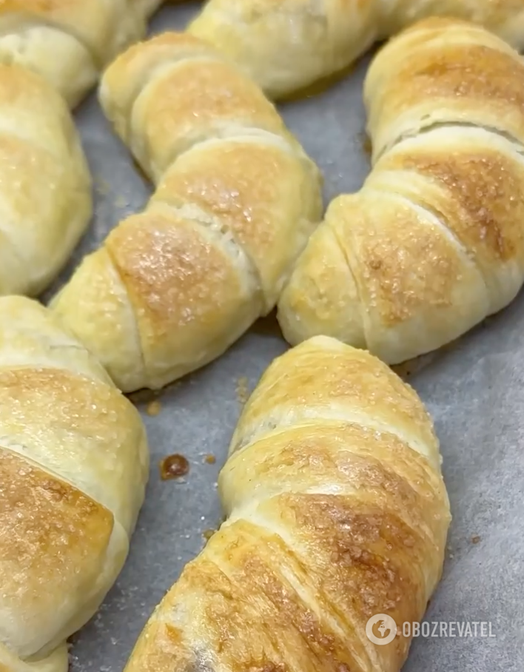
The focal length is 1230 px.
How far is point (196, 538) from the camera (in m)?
0.337
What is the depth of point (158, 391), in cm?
35.9
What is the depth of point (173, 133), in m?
0.368
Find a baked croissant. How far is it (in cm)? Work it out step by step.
Position in the image: (190, 217)
Opposite edges: (155, 385), (223, 60)
Span in pixels = sqrt((223 - 155)^2 + (385 - 60)^2) = 332 px
Physical span ≈ 9.5 cm
Distance = focal length * physical span / span in pixels = 1230 * 9.5 / 332 = 35.2 cm
